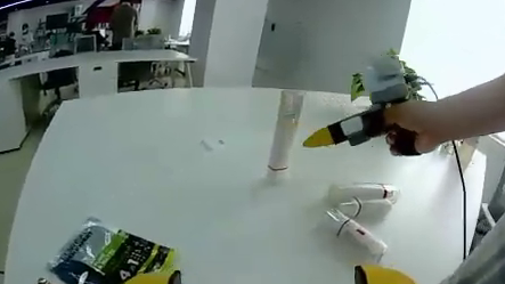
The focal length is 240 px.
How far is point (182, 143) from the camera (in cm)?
55.7
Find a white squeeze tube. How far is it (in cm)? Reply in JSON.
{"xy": [292, 99], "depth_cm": 40.0}
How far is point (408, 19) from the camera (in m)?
1.90
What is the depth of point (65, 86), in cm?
215.5
